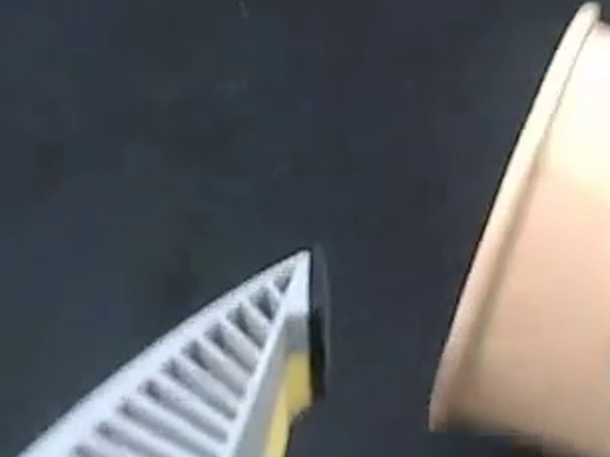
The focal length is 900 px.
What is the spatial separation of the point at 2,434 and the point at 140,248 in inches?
2.03

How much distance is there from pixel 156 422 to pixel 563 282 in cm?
6.8

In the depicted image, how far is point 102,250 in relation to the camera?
8.26 inches

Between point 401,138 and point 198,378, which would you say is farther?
point 401,138

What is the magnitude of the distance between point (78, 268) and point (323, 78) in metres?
0.070

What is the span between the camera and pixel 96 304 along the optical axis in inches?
8.20

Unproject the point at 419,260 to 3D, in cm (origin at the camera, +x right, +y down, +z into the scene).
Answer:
(2.4, 0.7, 19.3)

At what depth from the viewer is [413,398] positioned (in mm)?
191

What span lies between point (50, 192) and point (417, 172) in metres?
0.086

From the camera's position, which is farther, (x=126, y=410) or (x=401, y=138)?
(x=401, y=138)

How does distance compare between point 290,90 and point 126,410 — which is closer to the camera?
point 126,410

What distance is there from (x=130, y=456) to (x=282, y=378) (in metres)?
0.024

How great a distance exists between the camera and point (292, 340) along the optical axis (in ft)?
0.382

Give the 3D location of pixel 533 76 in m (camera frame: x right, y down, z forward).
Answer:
(0.051, -0.033, 0.197)

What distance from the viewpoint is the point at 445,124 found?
197 mm

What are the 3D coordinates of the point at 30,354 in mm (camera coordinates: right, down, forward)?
(-61, 28, 213)

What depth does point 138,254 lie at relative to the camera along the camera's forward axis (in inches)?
8.16

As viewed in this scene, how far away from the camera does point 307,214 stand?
0.199 metres

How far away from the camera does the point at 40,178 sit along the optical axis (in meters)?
0.218

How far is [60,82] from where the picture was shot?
22.1cm

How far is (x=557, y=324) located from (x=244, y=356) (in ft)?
0.176
